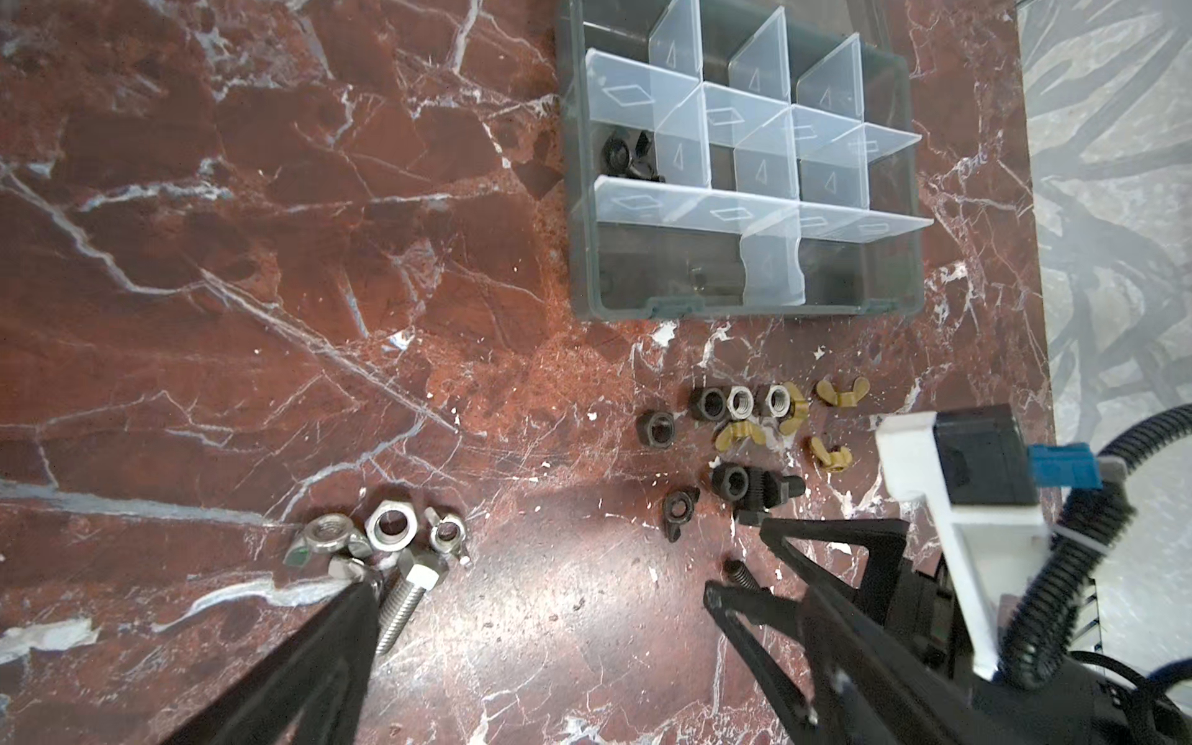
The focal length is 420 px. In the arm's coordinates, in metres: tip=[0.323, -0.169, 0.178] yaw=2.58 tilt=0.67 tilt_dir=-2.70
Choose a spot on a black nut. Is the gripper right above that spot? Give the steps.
Black nut: at (655, 423)
Going straight down, the gripper lands at: (477, 486)
Offset right in the image ≈ 0.119 m
Offset up in the image ≈ 0.034 m
Image right, in the arm's axes = (cos(yaw), sin(yaw)) = (cos(2.58), sin(2.58)) = (-0.846, 0.533)
Image up, in the arm's axes = (-sin(yaw), cos(yaw)) = (-0.533, -0.846)
Move = offset right · image right + offset up · image up = 0.119 · (-0.846, 0.533) + 0.034 · (-0.533, -0.846) = (-0.119, 0.035) m
Target = tip + move = (0.323, -0.169) + (-0.119, 0.035) = (0.204, -0.134) m
Length of the move = √((-0.119)² + 0.035²) = 0.124 m
Lined up (within 0.02 m)? 0.124 ≥ 0.02, so no
